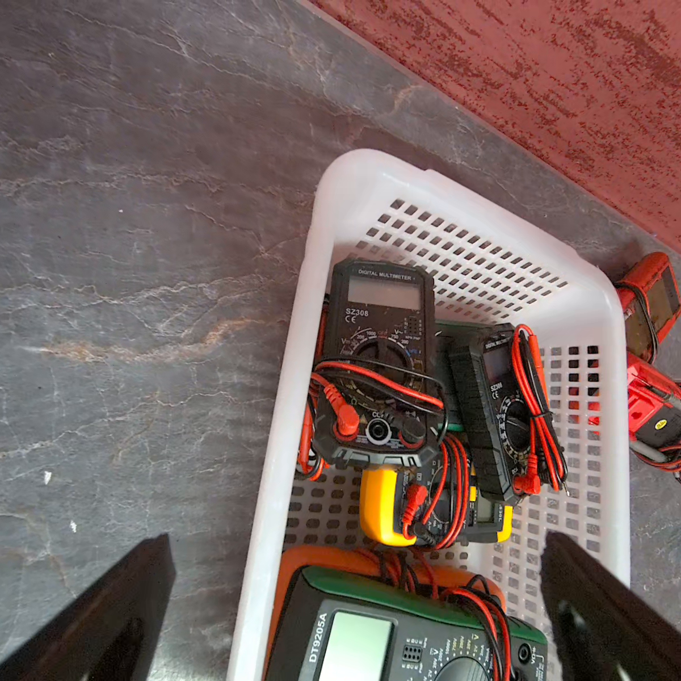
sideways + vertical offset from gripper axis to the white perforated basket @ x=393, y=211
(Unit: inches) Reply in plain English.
To center the white perforated basket @ x=393, y=211 on the tool axis, the gripper moves 0.9 inches right and 1.9 inches up.
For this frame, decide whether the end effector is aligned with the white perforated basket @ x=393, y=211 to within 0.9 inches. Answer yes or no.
no
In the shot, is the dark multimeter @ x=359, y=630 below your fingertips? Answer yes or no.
Yes.
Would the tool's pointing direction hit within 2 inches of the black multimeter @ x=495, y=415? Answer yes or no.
no
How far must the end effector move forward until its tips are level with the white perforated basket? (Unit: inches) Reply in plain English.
The axial distance from the jaws to the white perforated basket is 6.9 inches.
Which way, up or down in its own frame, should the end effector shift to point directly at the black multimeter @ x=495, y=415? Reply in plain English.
For pointing at the black multimeter @ x=495, y=415, the required vertical shift in the gripper's own frame is down.
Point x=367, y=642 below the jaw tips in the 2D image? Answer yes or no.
Yes.
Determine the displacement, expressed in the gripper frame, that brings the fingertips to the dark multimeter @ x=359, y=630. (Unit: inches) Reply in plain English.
Along the gripper's own axes, the dark multimeter @ x=359, y=630 is offset from the fingertips by 0.1 inches right, 4.7 inches down and 1.8 inches forward.
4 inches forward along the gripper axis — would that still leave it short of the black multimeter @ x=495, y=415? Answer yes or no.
yes
